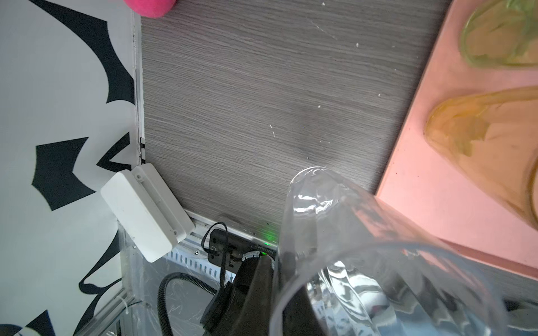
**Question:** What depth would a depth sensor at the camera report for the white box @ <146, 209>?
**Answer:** 28.6 cm

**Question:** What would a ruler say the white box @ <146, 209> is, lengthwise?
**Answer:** 13.5 cm

